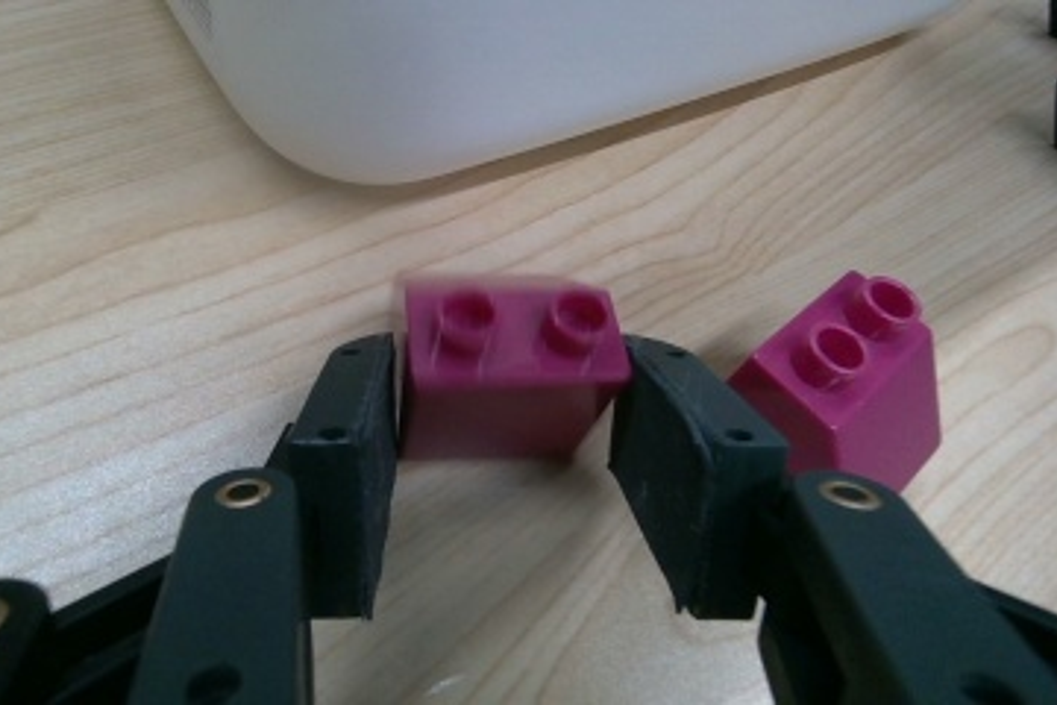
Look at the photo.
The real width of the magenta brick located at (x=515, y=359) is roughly 3.1 centimetres.
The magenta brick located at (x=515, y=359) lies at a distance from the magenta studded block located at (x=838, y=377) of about 4.8 centimetres.
